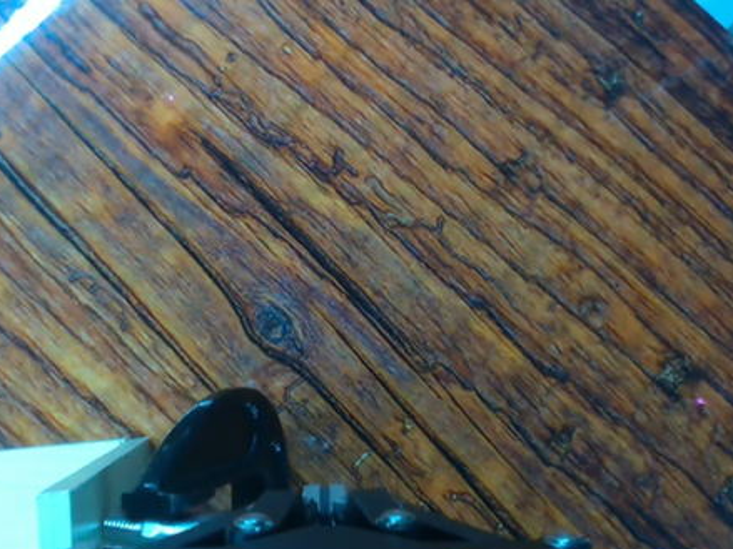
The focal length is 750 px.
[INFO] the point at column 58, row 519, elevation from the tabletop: 160 mm
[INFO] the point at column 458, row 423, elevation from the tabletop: 0 mm
